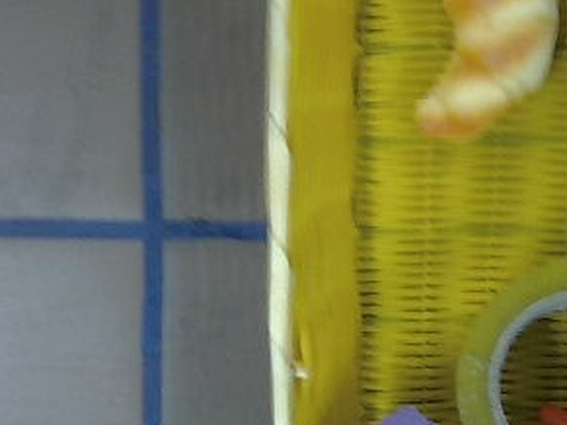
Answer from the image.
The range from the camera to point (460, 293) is 44 cm.
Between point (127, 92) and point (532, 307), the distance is 21 cm.
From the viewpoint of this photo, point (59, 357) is 46 cm away.
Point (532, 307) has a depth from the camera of 39 cm.
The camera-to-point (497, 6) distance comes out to 38 cm.
